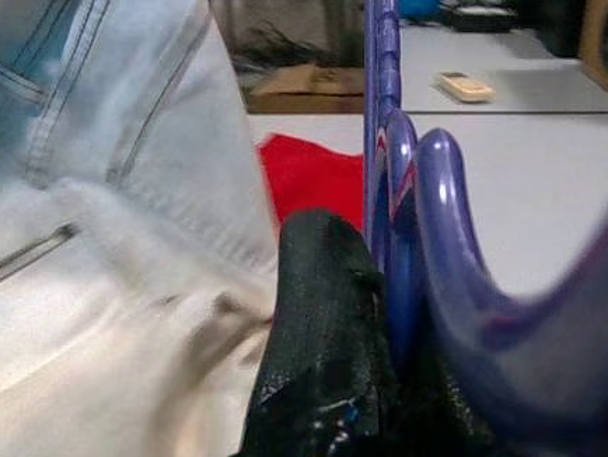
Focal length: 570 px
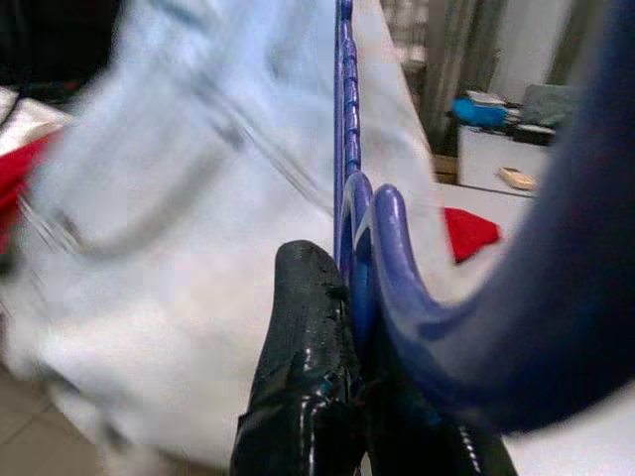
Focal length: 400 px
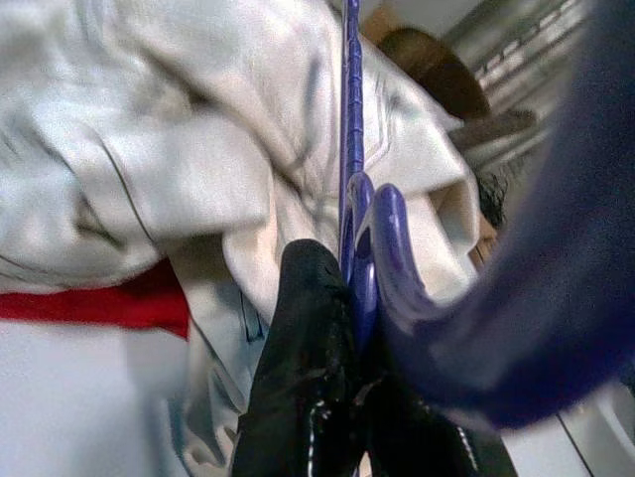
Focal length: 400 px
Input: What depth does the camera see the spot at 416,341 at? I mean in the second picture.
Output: 65mm.
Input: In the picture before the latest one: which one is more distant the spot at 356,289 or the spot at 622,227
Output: The spot at 356,289, by depth.
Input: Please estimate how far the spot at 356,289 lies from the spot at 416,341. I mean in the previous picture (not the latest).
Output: Around 18mm.
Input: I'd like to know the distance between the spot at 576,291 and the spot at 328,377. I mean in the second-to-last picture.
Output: Roughly 35mm.
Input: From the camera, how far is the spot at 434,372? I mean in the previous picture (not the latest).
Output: Its depth is about 63mm.
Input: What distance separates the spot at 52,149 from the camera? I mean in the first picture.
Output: Maybe 296mm.
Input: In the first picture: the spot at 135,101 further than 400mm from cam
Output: No
